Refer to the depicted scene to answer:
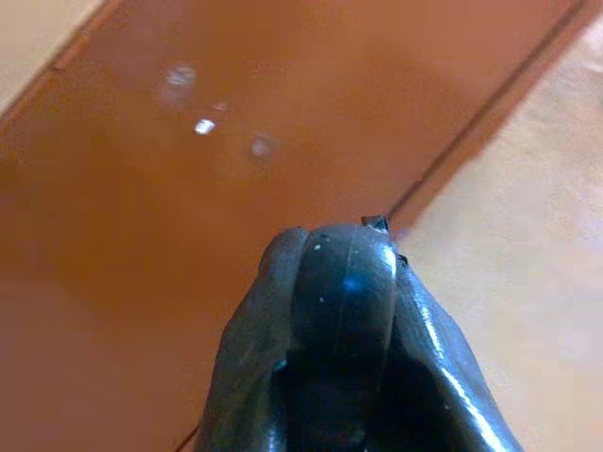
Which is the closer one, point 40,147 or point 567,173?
point 567,173

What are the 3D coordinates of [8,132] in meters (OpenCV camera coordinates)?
(-0.678, -0.202, 0.876)

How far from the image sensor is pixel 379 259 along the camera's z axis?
0.063 meters

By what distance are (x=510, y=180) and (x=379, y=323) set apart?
0.528 m

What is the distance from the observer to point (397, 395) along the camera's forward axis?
2.37 inches

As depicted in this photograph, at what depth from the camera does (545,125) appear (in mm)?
517

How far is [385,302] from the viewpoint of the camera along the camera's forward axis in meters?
0.060

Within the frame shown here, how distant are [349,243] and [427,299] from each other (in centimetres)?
1.8

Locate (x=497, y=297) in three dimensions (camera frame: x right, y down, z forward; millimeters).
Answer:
(242, 96, 479)

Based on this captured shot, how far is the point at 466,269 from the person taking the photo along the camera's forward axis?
498 mm

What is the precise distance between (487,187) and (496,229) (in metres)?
0.058

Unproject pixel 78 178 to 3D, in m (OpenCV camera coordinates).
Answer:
(-0.501, -0.093, 0.848)

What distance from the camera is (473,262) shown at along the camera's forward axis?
1.634ft

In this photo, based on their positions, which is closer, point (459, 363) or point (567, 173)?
point (459, 363)

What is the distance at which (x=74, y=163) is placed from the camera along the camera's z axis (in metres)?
0.852

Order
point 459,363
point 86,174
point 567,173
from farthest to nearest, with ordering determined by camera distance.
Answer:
1. point 86,174
2. point 567,173
3. point 459,363

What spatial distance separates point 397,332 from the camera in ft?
0.201

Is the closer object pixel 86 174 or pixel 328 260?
pixel 328 260

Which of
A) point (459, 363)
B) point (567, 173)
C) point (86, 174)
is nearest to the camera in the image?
point (459, 363)

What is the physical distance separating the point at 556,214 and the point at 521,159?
3.32 inches

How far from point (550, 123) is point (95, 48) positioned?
912 millimetres

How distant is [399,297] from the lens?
65mm
